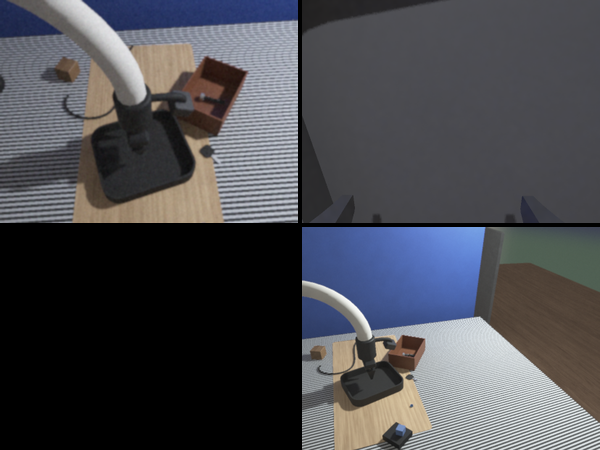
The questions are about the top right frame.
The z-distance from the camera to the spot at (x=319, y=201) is 0.150 meters.
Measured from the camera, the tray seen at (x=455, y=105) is 0.145 meters away.
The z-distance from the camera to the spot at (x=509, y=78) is 0.141 meters.
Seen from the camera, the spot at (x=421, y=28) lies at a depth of 0.133 meters.
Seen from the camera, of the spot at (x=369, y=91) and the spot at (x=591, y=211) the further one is the spot at (x=591, y=211).
